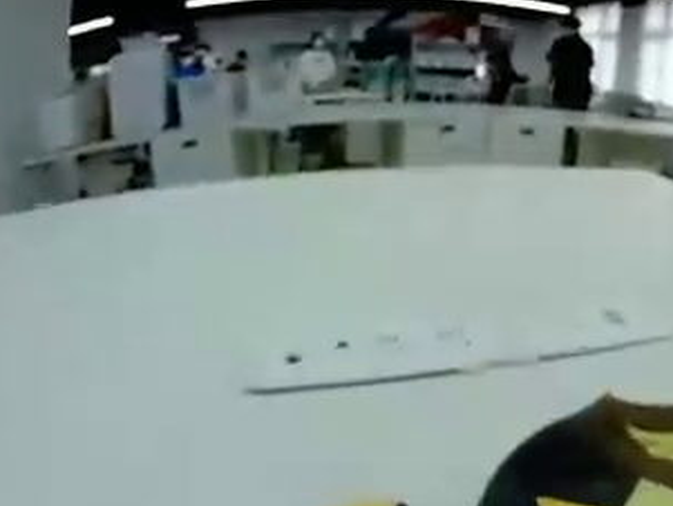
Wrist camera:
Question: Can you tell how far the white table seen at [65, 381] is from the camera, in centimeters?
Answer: 28.1 cm, roughly.

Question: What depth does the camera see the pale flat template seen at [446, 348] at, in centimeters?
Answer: 28.9 cm from the camera.

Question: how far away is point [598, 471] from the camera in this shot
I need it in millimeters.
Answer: Close to 166 mm.

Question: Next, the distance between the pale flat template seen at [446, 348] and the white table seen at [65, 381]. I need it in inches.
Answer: Straight line: 10.3 in.

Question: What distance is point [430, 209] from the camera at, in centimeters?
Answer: Somewhere near 57.7 cm.

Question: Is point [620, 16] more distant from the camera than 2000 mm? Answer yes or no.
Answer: yes

